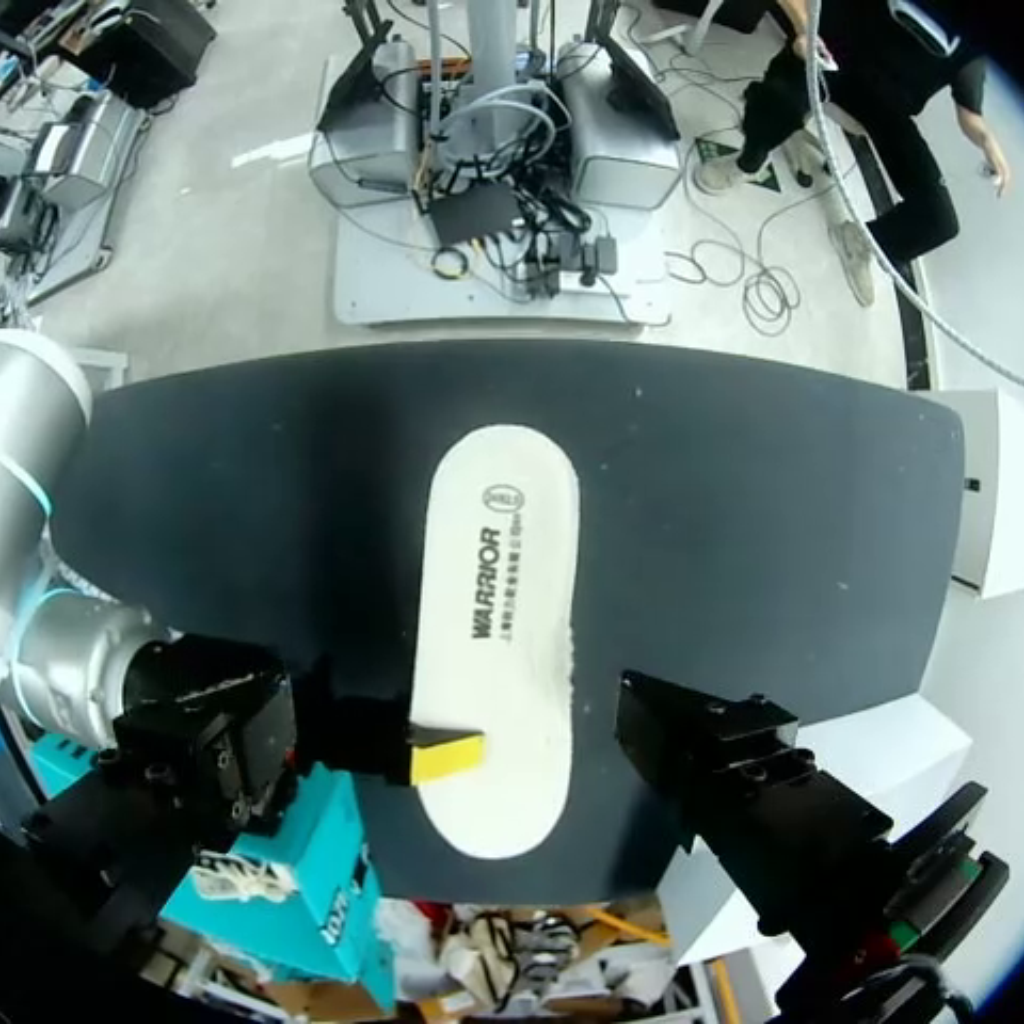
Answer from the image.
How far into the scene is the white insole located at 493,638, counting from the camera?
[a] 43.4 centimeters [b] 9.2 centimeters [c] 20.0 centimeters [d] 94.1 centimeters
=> [c] 20.0 centimeters
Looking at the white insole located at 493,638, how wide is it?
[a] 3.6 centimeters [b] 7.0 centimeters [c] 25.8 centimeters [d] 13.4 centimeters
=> [b] 7.0 centimeters
